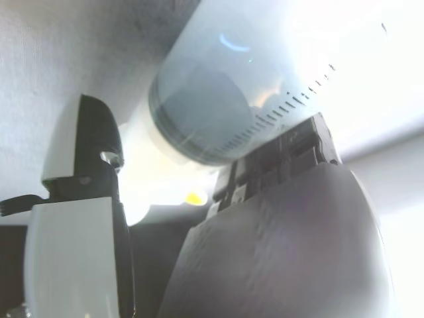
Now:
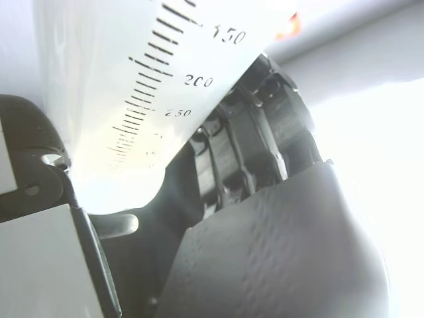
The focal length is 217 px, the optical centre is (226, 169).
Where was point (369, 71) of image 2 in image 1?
[389, 196]
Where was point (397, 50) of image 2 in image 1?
[413, 178]
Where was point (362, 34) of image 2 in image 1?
[374, 163]
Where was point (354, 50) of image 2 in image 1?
[369, 177]
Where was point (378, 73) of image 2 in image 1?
[399, 199]
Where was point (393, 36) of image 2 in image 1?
[405, 165]
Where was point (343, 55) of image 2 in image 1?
[360, 181]
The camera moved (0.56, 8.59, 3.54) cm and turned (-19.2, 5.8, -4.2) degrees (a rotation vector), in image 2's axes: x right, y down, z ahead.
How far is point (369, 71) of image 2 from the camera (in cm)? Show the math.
Same point in image 1: (389, 196)
Lens distortion: small
Corrected for the turn = (389, 196) rotated by (19.2, -5.8, 4.2) degrees = (358, 134)
Shift in y = 134 - 71 = 63 px
Pixels from centre = 134 - 169 = -35 px
Depth = (focal length * move down - pixels from centre * move ahead) / shift = (217 * 8.59 - (-35) * 3.54) / 63 = (1864.03 - (-123.9)) / 63 = 1987.93 / 63 = 31.6 cm
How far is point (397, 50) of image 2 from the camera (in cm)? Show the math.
Same point in image 1: (413, 178)
Lens distortion: small
Corrected for the turn = (413, 178) rotated by (19.2, -5.8, 4.2) degrees = (384, 118)
Shift in y = 118 - 50 = 68 px
Pixels from centre = 118 - 169 = -51 px
Depth = (focal length * move down - pixels from centre * move ahead) / shift = (217 * 8.59 - (-51) * 3.54) / 68 = (1864.03 - (-180.54)) / 68 = 2044.57 / 68 = 30.1 cm
